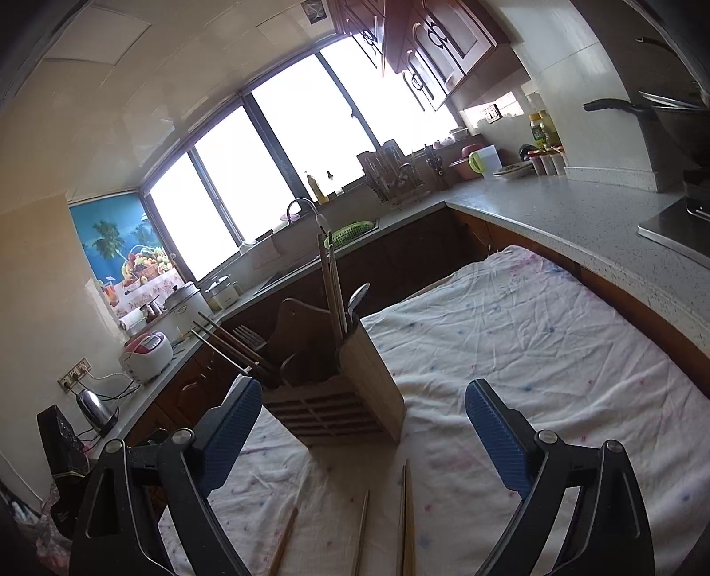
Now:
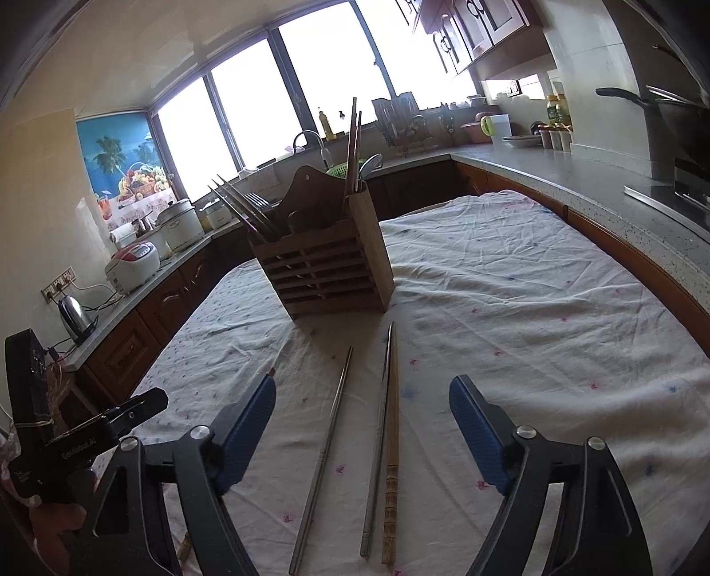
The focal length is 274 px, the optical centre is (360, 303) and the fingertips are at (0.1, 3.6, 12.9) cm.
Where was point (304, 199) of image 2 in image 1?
[294, 341]
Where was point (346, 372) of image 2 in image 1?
[365, 518]
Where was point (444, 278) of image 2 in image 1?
[457, 397]
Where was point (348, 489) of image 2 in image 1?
out of view
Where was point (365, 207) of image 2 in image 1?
[360, 349]
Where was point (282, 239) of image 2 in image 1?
[279, 389]
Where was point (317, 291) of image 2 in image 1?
[326, 430]
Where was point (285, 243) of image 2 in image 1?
[284, 392]
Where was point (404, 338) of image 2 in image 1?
[418, 480]
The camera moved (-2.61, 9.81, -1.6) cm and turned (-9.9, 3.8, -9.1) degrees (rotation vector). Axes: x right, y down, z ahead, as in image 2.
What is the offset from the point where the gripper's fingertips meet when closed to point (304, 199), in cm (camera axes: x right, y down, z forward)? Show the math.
In image 1: (294, 341)
Lens distortion: too large to triangulate
Estimated depth ≈ 31.2 cm
Right of the camera ≈ -6.8 cm
Down from the camera ≈ -12.7 cm
From the fingertips = (right, down, depth) - fingertips = (-6.8, -12.7, 31.2) - (0.1, 3.6, 12.9) = (-6.9, -16.3, 18.3) cm
Between the fingers? no
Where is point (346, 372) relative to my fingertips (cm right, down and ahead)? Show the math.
In image 1: (365, 518)
Lens distortion: too large to triangulate
Estimated depth ≈ 24.2 cm
Right of the camera ≈ -1.2 cm
Down from the camera ≈ 6.3 cm
From the fingertips = (right, down, depth) - fingertips = (-1.2, 6.3, 24.2) - (0.1, 3.6, 12.9) = (-1.3, 2.7, 11.3) cm
Between the fingers? no
